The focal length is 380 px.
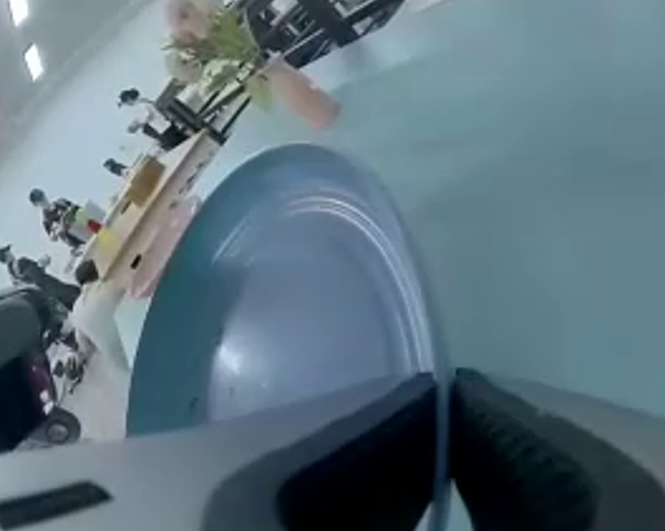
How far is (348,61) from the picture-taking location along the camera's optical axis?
715 millimetres

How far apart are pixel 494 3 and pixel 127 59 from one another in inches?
258.49

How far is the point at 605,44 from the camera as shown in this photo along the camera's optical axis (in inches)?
9.25

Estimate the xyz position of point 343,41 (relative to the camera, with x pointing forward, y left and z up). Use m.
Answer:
(0.911, -0.004, 0.590)

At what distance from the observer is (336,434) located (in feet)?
0.29

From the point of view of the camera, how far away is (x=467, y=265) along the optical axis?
252 millimetres

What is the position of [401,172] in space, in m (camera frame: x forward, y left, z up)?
(0.365, -0.066, 0.092)

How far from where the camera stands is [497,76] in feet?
1.08

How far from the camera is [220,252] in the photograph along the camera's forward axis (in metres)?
0.25

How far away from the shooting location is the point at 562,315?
18.5cm

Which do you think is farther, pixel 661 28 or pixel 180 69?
pixel 180 69

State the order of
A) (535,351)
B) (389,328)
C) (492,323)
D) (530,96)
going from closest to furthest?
(389,328) < (535,351) < (492,323) < (530,96)

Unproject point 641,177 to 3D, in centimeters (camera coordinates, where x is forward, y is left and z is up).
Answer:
(17.5, -18.4, 4.8)

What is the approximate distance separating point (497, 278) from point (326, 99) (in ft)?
1.49

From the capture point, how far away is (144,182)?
188.3 centimetres

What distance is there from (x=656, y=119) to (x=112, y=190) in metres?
6.62

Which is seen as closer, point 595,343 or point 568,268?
point 595,343

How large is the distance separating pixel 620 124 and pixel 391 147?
0.25 metres

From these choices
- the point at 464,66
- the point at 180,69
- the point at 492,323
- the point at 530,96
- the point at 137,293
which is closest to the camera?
the point at 492,323

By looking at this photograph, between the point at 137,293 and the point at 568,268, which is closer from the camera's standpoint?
the point at 568,268

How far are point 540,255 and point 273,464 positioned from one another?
0.20 meters

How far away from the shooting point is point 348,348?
16.8 cm

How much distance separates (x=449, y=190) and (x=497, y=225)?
2.67 inches
